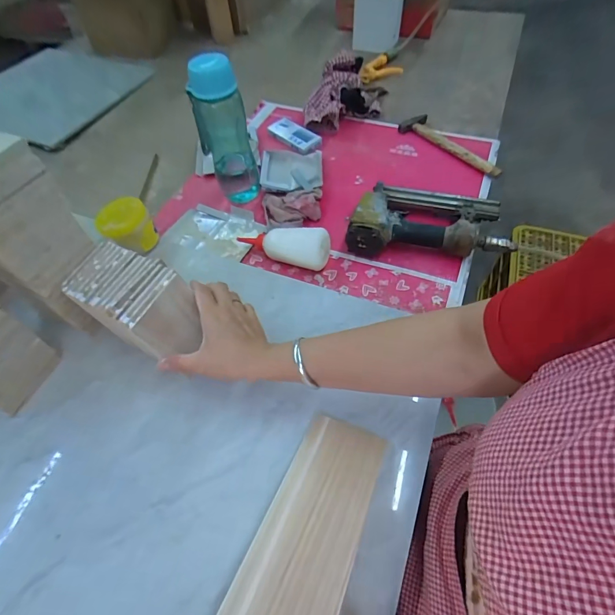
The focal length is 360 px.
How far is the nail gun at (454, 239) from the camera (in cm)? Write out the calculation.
Edges: (346, 244), (516, 246)
Actual span ≈ 28.4 cm
Span in pixels = √((516 - 346)² + (246 - 244)²) = 170 px
Depth = focal length · actual span / span in pixels = 360 · 28.4 / 170 = 60.1 cm
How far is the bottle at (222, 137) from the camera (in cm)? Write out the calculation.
Edges: (204, 52), (243, 204)
Actual span ≈ 26.4 cm
Span in pixels = √((243 - 204)² + (204 - 52)²) = 157 px
Depth = focal length · actual span / span in pixels = 360 · 26.4 / 157 = 60.5 cm
